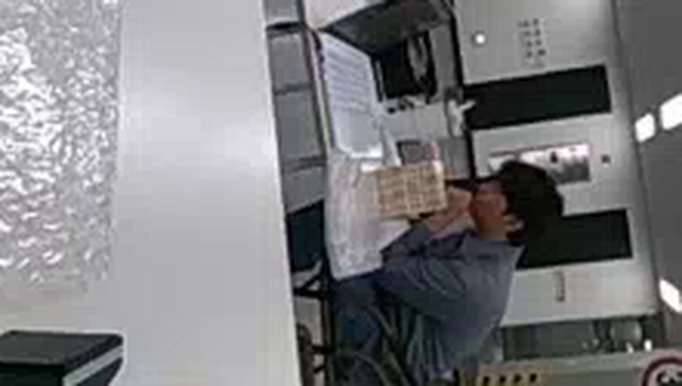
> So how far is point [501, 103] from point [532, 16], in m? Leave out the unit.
1.027
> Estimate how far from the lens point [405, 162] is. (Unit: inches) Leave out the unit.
68.4
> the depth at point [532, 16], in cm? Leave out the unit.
715.2
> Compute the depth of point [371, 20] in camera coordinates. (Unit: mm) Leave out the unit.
1286
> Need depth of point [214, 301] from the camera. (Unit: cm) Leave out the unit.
55.4
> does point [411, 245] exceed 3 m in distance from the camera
No
